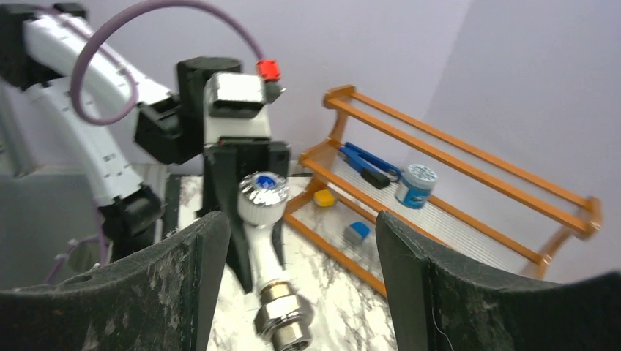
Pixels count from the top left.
Seen from the camera, of the spot at pixel (61, 82) and the spot at pixel (137, 299) the further one is the spot at pixel (61, 82).
Out of the spot at pixel (606, 209) and the spot at pixel (277, 330), closest to the camera is the spot at pixel (277, 330).
A string stretched from the spot at pixel (137, 299) to the spot at pixel (61, 82) would measure 0.507 m.
Between the spot at pixel (261, 190) and the spot at pixel (320, 63), the one lying at greater depth is the spot at pixel (320, 63).
The distance between the lens and the spot at pixel (529, 166) is 0.689 m.
Going straight from the spot at pixel (529, 166) to the spot at pixel (320, 63) covers 0.534 m.
